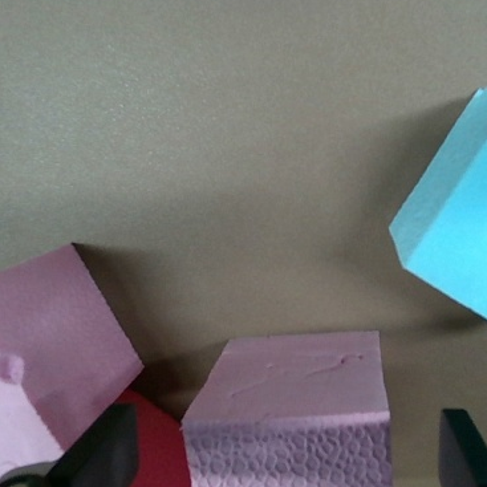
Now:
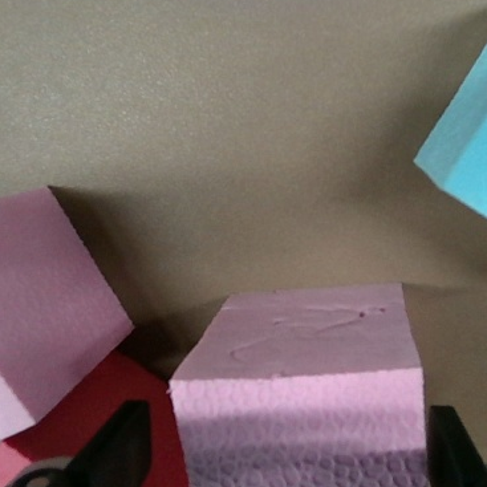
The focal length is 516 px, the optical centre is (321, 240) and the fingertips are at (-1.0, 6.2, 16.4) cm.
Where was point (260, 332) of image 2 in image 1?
[256, 376]
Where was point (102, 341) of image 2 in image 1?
[117, 380]
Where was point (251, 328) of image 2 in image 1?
[248, 372]
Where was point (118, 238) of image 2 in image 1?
[131, 288]
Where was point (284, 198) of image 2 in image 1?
[277, 257]
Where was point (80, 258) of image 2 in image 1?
[98, 307]
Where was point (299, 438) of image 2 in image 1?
[287, 469]
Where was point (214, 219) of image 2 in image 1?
[216, 274]
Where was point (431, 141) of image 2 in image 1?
[402, 214]
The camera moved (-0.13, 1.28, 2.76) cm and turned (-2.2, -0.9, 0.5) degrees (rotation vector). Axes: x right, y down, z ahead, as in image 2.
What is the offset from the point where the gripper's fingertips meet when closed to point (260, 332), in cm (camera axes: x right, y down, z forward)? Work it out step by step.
Same point in image 1: (256, 376)
Lens distortion: small
With the camera's turn undone = (256, 376) rotated by (2.2, 0.9, -0.5) degrees = (266, 355)
Disparity in y = 355 − 332 = 23 px
Pixels from centre = 355 − 240 = 115 px
Depth = (focal length × move down − pixels from centre × move ahead) ÷ disparity = (516 × 1.28 − 115 × 2.76) ÷ 23 = (660.48 − 317.4) ÷ 23 = 343.08 ÷ 23 = 14.9 cm
Right of the camera = (x − centre x) × depth ÷ focal length = (260 − 321) × 14.9 ÷ 516 = -1.8 cm
Down from the camera = (y − centre y) × depth ÷ focal length = (332 − 240) × 14.9 ÷ 516 = 2.7 cm
Offset = (right, down, depth) − fingertips = (-1.8, 2.7, 14.9) − (-1.0, 6.2, 16.4) = (-0.8, -3.5, -1.5) cm
Would closing now pinch that exact spot? no
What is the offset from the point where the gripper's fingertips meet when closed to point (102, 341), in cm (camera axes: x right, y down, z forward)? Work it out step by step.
Same point in image 1: (117, 380)
Lens distortion: small
With the camera's turn undone = (117, 380) rotated by (2.2, 0.9, -0.5) degrees = (129, 360)
Disparity in x = 129 − 102 = 27 px
Pixels from centre = 129 − 321 = -192 px
Depth = (focal length × move right − pixels from centre × move ahead) ÷ disparity = (516 × (-0.13) − (-192) × 2.76) ÷ 27 = (-67.08 − (-529.92)) ÷ 27 = 462.84 ÷ 27 = 17.1 cm
Right of the camera = (x − centre x) × depth ÷ focal length = (102 − 321) × 17.1 ÷ 516 = -7.3 cm
Down from the camera = (y − centre y) × depth ÷ focal length = (341 − 240) × 17.1 ÷ 516 = 3.3 cm
Offset = (right, down, depth) − fingertips = (-7.3, 3.3, 17.1) − (-1.0, 6.2, 16.4) = (-6.3, -2.9, 0.7) cm
Would closing now pinch that exact spot? no
